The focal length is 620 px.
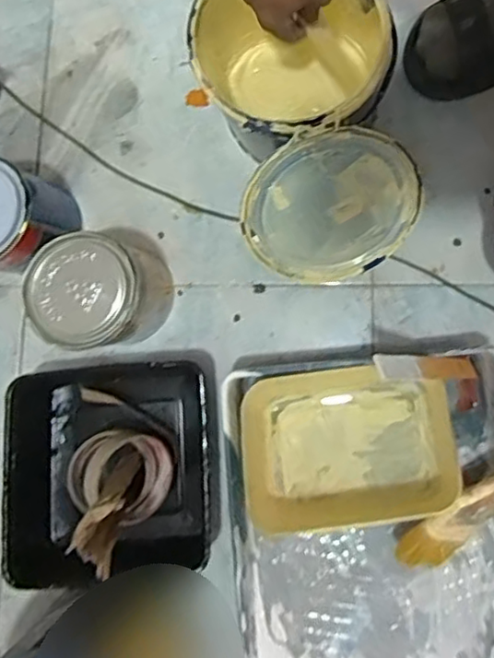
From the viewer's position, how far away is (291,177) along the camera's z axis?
0.559 meters

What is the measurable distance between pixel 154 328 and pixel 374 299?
0.251 metres

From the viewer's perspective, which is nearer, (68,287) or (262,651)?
(68,287)

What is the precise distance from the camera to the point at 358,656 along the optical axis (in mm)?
691

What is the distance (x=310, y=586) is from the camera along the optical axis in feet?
2.295

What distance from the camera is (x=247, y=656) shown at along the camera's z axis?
0.681 m

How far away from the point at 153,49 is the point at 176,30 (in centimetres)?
3.6

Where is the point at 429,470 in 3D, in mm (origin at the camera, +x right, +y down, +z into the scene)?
(193, 139, 669)

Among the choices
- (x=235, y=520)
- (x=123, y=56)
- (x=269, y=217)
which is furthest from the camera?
(x=123, y=56)

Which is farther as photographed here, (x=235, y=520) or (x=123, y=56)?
(x=123, y=56)

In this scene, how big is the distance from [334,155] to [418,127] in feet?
0.690

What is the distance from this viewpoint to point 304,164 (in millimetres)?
551

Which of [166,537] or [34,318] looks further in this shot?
[166,537]

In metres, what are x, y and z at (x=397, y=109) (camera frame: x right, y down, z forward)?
(0.180, -0.265, 0.696)

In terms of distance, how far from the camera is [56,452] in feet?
2.496

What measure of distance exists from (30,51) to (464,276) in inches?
23.37

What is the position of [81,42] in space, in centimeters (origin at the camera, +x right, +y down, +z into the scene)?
(-20.4, -35.7, 74.9)

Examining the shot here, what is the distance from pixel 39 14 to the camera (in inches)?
29.79

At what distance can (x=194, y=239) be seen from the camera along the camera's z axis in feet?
2.395

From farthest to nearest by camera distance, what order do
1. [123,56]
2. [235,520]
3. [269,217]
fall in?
[123,56]
[235,520]
[269,217]

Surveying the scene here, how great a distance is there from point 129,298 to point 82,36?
1.214 feet

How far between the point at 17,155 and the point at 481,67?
0.561 meters

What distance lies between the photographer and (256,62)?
27.48 inches
